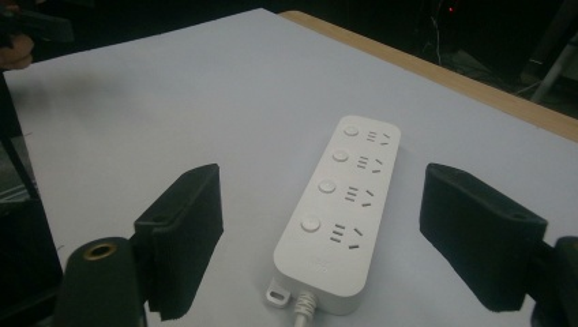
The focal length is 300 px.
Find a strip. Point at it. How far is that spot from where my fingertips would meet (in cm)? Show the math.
Where the fingertips would meet: pixel (311, 180), depth ≈ 11.2 cm
Strip: pixel (341, 205), depth ≈ 24.5 cm
Ahead = object depth - fingertip depth = 24.5 - 11.2 = 13.3 cm
Right of the fingertips ≈ 3.5 cm
Down from the fingertips ≈ 2.8 cm
Straight-line distance = √(ahead² + right² + down²) = √(13.3² + 3.5² + 2.8²) = 14.0 cm
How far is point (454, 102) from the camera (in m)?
0.424
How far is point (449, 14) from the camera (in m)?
1.834
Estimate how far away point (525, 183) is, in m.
0.313
